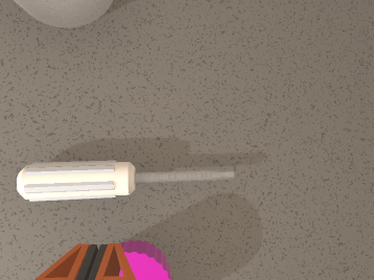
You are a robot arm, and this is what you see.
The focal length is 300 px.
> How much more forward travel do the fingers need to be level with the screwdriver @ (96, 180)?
6.0 cm
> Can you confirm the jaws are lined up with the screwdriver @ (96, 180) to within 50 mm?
yes
